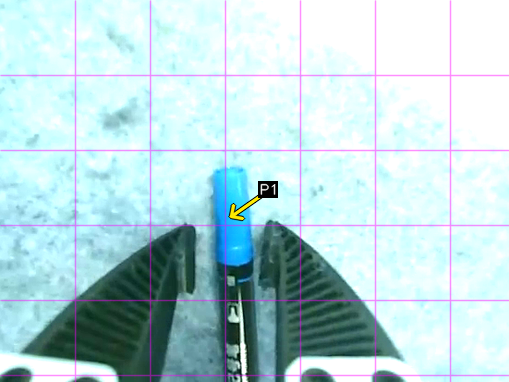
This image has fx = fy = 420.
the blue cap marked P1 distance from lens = 0.112 meters.
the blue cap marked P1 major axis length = 0.027 meters.
